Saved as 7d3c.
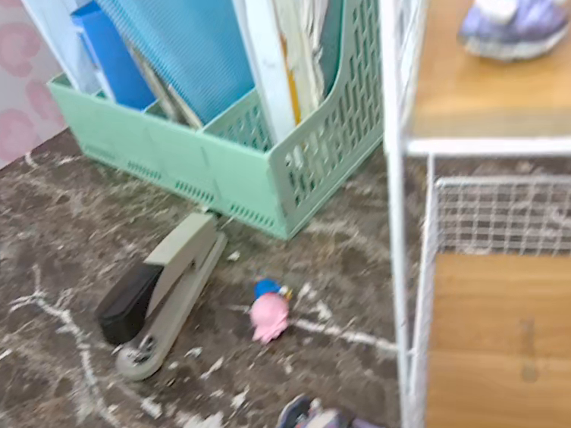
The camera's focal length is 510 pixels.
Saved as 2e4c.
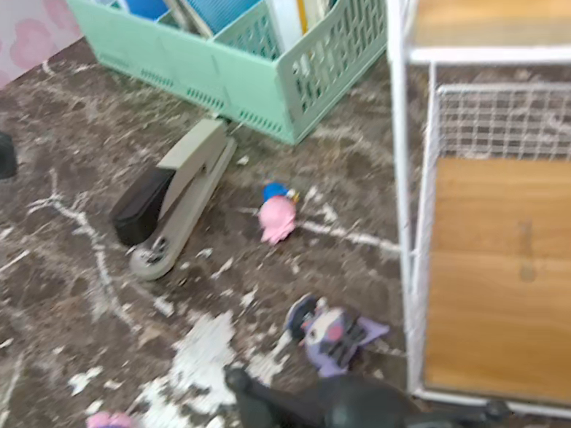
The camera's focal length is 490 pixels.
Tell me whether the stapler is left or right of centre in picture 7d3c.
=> left
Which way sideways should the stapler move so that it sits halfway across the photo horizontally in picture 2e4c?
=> right
